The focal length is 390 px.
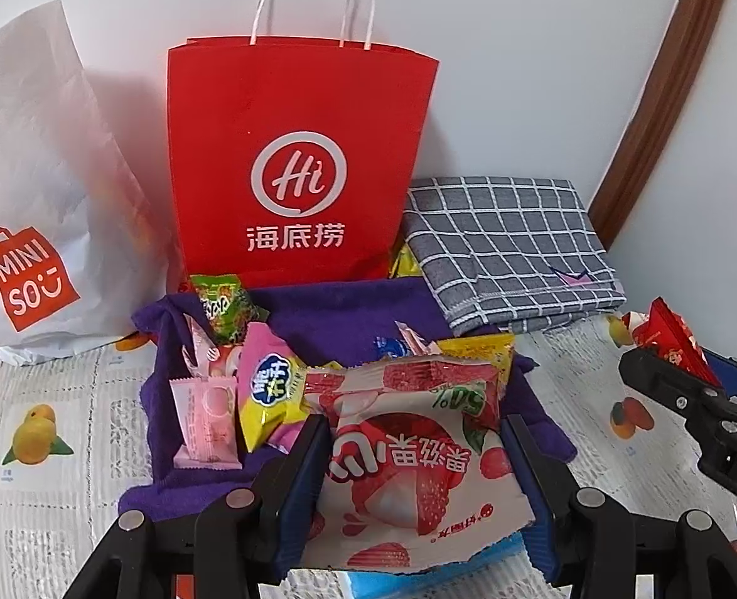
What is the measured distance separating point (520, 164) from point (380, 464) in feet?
1.825

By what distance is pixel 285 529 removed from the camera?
0.237 ft

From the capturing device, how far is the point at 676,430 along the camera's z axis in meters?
0.345

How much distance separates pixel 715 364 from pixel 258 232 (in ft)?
1.199

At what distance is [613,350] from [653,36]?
1.762 feet

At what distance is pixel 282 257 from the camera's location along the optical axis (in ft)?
1.242

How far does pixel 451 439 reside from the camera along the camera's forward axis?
0.102 m

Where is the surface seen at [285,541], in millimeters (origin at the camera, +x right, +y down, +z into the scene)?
(-20, 52, 71)

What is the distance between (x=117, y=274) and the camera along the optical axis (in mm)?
298

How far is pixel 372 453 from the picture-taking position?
0.318 ft

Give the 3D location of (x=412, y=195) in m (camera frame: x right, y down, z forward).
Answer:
(0.054, -0.134, 0.484)

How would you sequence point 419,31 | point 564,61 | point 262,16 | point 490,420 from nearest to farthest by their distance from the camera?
point 490,420, point 262,16, point 419,31, point 564,61

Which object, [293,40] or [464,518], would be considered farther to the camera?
[293,40]

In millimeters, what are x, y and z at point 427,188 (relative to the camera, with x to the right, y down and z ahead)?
(76, -148, 494)

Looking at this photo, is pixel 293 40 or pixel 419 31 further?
pixel 419 31

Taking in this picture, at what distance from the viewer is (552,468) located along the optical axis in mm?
82

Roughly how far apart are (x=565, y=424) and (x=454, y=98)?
0.406 m

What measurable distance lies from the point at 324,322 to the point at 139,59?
0.345 m

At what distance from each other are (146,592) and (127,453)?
0.899 feet

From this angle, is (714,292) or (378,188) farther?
(714,292)

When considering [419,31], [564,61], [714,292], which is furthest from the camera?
[714,292]

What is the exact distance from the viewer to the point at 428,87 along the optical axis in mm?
304

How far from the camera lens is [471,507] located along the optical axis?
0.280 ft
